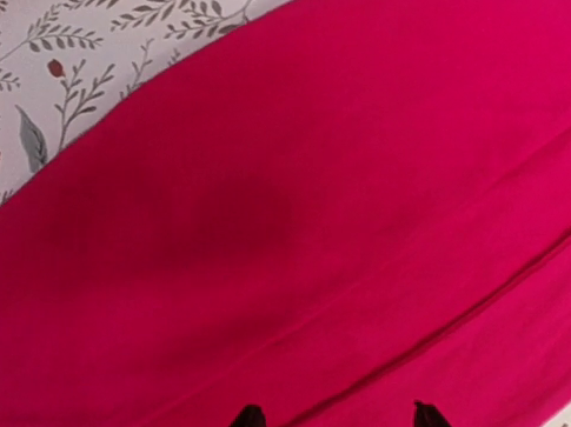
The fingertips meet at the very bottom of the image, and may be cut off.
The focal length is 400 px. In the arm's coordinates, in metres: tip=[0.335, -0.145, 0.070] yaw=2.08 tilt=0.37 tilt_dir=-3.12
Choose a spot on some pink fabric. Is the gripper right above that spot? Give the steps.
Pink fabric: at (377, 205)
Where the gripper would land: (309, 323)
Offset right in the image ≈ 0.029 m
Offset up in the image ≈ 0.049 m
Image right, in the arm's axes = (cos(yaw), sin(yaw)) = (cos(2.08), sin(2.08)) = (-0.487, 0.873)
Image up, in the arm's axes = (-sin(yaw), cos(yaw)) = (-0.873, -0.487)
Move = offset right · image right + offset up · image up = 0.029 · (-0.487, 0.873) + 0.049 · (-0.873, -0.487) = (-0.057, 0.001) m
Goal = tip + move = (0.335, -0.145) + (-0.057, 0.001) = (0.278, -0.144) m
Length of the move = √((-0.057)² + 0.001²) = 0.057 m
Lined up (within 0.02 m)? 0.057 ≥ 0.02, so no
